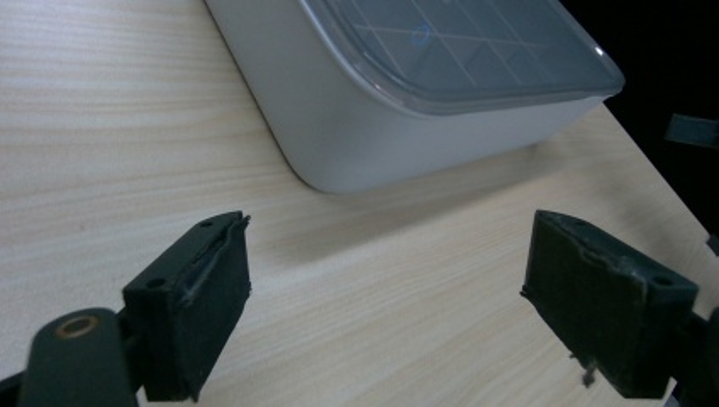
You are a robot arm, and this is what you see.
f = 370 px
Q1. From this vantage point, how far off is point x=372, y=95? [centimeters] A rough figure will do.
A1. 14 cm

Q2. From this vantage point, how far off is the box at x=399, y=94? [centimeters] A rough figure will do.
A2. 14 cm

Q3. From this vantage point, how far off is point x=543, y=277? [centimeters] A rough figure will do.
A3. 9 cm

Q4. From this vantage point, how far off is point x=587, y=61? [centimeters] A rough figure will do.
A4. 32 cm

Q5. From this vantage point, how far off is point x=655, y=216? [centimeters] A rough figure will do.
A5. 45 cm

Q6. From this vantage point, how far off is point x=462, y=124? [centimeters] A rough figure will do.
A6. 19 cm

